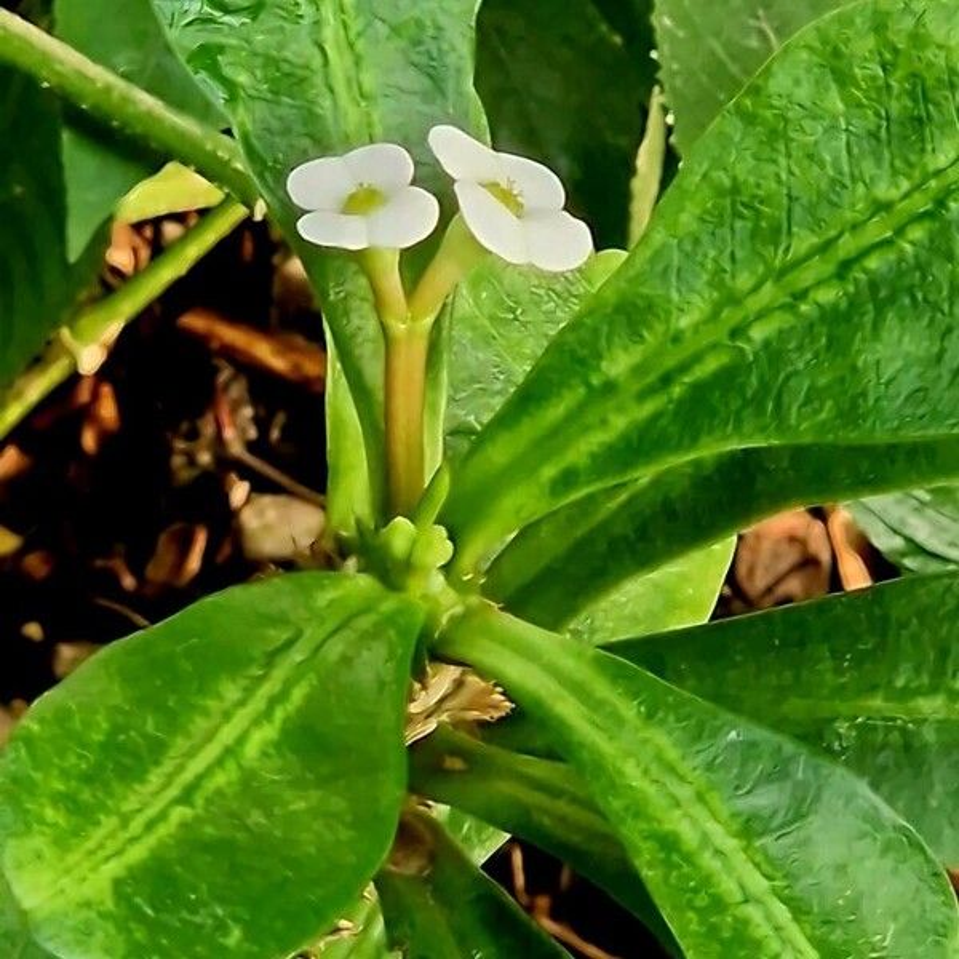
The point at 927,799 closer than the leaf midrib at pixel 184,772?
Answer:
No
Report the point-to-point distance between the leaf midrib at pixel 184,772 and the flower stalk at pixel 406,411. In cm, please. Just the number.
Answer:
5.0
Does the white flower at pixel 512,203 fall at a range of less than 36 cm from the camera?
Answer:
Yes
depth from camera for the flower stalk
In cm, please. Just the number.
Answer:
25.3
